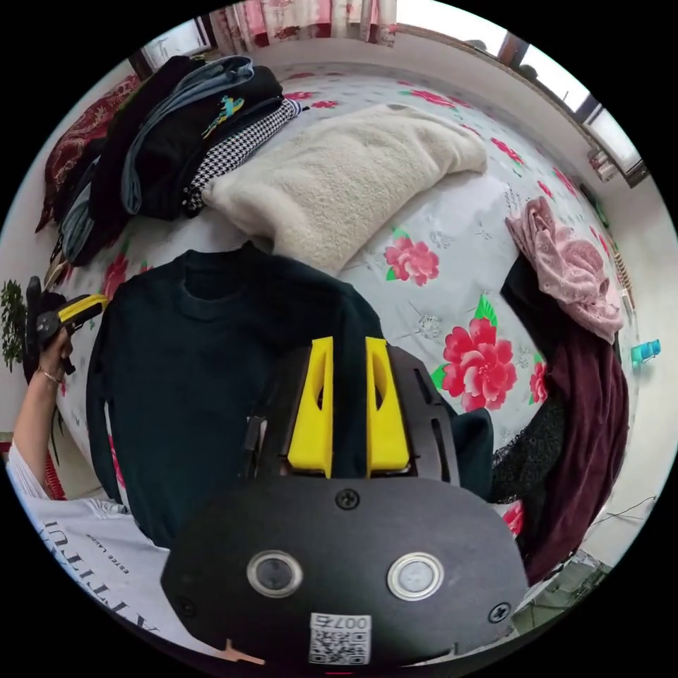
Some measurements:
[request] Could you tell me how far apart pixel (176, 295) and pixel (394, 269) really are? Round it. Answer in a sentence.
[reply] The distance is about 36 centimeters.
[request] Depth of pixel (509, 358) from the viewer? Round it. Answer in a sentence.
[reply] I'd estimate 26 centimeters.
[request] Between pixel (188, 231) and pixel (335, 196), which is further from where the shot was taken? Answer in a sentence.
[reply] Pixel (188, 231) is further.
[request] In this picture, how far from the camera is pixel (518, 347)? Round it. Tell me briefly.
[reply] Looks like 26 centimeters.
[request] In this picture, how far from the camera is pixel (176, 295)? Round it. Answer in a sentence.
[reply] Its depth is about 26 centimeters.
